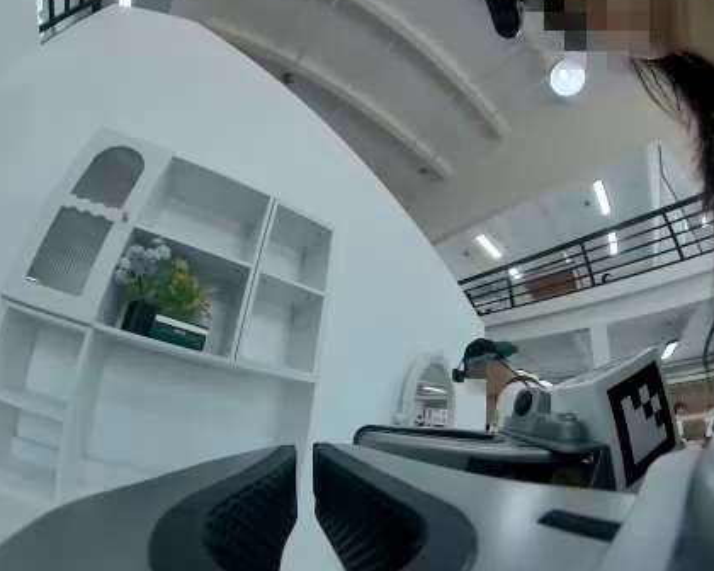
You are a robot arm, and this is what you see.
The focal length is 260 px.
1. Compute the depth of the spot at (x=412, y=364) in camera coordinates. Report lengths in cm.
153.0 centimeters
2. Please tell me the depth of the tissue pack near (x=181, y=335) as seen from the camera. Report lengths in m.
0.599 meters
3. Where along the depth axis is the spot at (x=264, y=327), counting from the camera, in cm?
98.1 centimeters
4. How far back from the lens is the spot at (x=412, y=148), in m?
4.919 meters
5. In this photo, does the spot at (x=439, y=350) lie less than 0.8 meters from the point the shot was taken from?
No
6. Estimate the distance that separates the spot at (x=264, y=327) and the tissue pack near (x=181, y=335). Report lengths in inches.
15.8 inches
